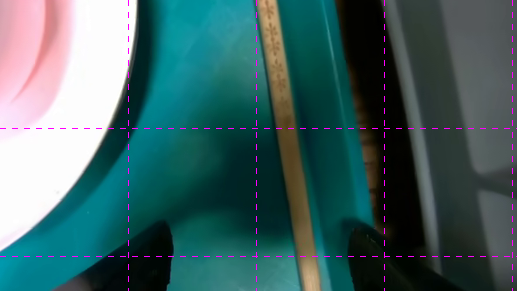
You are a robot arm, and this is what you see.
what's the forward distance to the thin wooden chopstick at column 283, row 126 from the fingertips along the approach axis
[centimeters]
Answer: 2.6 cm
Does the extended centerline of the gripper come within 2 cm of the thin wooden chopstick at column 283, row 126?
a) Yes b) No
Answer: b)
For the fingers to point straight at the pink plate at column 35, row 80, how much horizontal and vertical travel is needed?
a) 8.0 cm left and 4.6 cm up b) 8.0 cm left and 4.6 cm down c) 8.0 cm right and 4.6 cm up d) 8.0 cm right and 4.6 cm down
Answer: a)
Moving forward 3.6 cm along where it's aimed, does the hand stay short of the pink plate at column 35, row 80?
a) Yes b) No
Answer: b)
